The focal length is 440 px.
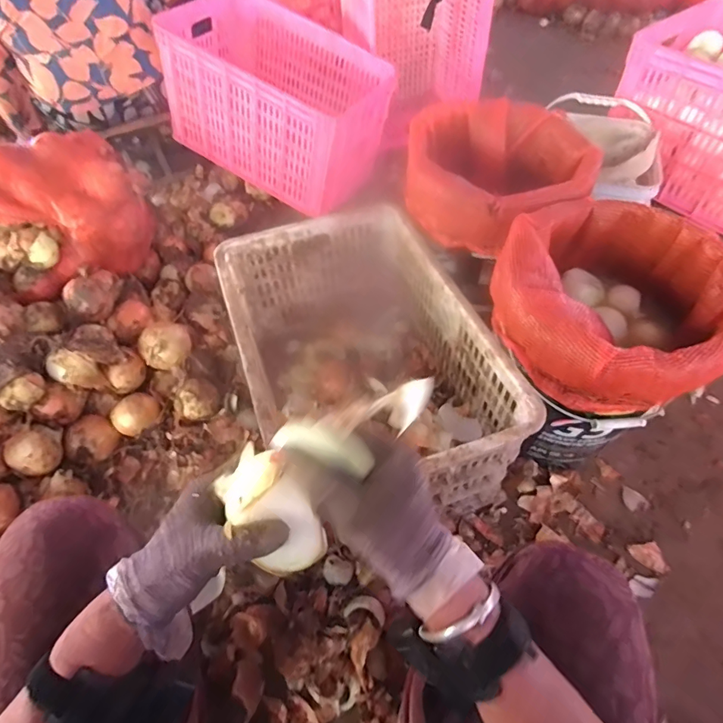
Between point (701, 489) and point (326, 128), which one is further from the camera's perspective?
point (326, 128)

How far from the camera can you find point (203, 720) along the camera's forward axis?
0.622 m

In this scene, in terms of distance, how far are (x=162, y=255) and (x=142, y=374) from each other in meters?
0.401

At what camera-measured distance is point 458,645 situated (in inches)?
10.44

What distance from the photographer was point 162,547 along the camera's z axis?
0.311m

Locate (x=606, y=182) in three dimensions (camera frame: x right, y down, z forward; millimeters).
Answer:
(509, -372, 917)

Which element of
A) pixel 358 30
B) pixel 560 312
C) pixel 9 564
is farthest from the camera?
pixel 358 30

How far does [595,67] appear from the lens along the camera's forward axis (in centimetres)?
192.0

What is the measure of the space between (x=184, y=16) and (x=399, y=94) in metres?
0.758

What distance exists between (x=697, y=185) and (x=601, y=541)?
82.5cm

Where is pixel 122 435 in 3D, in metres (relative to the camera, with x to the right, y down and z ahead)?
(-0.452, 0.139, 0.836)

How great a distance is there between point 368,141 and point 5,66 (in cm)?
91.3

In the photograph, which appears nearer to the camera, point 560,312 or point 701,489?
point 560,312

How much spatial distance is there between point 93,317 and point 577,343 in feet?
2.825

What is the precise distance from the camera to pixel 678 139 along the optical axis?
0.967m

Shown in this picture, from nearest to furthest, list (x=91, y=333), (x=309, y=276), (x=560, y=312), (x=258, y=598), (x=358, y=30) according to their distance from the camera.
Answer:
1. (x=560, y=312)
2. (x=258, y=598)
3. (x=91, y=333)
4. (x=309, y=276)
5. (x=358, y=30)

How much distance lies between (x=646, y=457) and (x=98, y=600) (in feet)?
3.049

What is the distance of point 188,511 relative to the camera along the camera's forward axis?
325mm

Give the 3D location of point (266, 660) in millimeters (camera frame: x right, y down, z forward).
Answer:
(-142, 448, 662)

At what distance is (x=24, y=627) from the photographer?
337mm

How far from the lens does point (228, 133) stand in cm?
113.0

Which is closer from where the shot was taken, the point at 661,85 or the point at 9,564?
the point at 9,564

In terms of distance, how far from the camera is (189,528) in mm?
316
